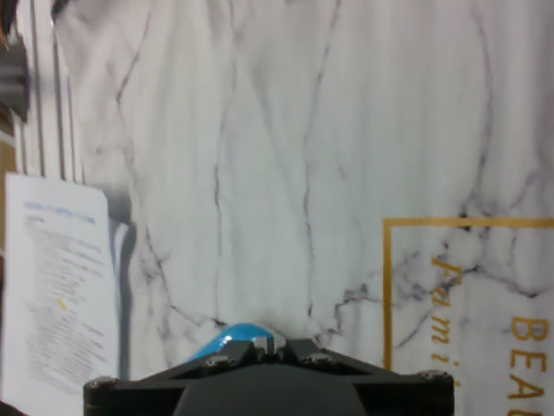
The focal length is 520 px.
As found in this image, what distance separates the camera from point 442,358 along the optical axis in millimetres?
324

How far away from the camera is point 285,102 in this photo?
368mm

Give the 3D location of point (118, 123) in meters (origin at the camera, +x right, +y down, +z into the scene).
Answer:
(-0.148, -0.079, 0.489)

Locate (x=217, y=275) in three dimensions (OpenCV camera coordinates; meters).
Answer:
(-0.049, 0.056, 0.434)

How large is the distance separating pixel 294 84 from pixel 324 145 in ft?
0.157

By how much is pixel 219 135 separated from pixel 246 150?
0.030 metres

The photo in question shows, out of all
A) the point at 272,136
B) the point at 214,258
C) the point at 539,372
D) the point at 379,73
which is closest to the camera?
the point at 539,372

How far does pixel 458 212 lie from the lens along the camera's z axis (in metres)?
0.304

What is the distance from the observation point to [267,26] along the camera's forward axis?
368 mm

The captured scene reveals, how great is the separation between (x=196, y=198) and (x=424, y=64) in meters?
0.217

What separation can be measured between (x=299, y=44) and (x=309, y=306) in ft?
0.607

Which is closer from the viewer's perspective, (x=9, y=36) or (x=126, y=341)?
(x=126, y=341)

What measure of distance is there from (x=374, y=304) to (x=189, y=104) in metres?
0.217

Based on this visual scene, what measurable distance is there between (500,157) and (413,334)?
12.3 centimetres

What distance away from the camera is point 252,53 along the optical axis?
38.0 cm

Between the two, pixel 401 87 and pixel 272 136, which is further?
pixel 272 136

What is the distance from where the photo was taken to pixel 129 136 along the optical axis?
0.481m

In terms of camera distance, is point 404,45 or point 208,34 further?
point 208,34

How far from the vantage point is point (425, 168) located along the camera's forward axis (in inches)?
12.31

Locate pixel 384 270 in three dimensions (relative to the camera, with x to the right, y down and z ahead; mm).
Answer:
(70, 41, 339)

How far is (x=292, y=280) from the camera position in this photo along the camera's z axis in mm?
387

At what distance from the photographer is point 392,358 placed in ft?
1.130

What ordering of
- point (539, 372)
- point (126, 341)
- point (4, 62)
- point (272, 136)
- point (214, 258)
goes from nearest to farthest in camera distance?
point (539, 372)
point (272, 136)
point (214, 258)
point (126, 341)
point (4, 62)
